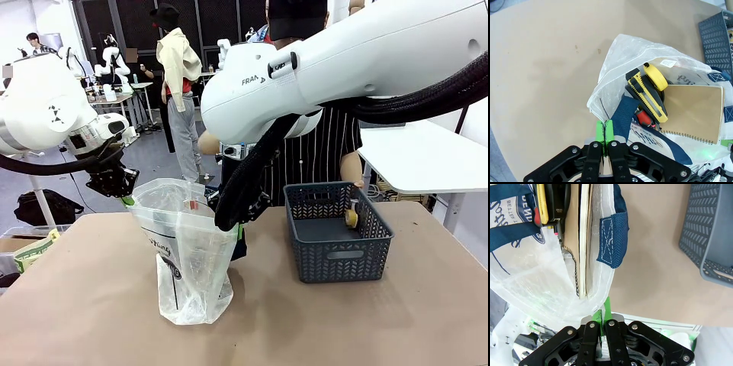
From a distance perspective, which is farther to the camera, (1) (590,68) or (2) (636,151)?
(1) (590,68)

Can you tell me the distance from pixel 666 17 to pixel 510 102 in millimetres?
513

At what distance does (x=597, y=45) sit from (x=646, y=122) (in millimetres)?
217

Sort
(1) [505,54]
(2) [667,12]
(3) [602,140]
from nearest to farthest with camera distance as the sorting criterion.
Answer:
(3) [602,140]
(1) [505,54]
(2) [667,12]

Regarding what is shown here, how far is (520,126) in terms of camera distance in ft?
1.049

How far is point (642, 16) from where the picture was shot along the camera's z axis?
1.108 feet

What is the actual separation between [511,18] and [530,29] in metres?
0.081

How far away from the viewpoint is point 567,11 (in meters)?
0.301

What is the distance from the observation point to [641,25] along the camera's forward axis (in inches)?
13.44

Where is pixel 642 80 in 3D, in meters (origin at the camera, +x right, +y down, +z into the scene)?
(0.056, -0.023, 0.241)

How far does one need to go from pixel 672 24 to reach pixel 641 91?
10.70 inches

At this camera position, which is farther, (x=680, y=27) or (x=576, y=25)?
(x=680, y=27)

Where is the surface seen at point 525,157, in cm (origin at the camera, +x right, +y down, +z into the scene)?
(-26.4, 19.7, 33.2)

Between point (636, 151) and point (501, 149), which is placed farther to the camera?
point (501, 149)

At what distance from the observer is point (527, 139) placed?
0.328 m

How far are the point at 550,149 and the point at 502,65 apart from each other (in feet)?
0.903

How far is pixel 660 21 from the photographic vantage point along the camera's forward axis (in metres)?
0.349

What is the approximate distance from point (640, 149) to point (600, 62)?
0.270 metres

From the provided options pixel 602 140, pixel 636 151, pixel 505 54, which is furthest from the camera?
pixel 505 54

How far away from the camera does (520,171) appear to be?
33.5 centimetres

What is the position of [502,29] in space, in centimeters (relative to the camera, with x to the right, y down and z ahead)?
(-30.9, -17.9, 26.9)

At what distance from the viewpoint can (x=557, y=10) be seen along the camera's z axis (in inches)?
11.62

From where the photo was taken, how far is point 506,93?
0.299m
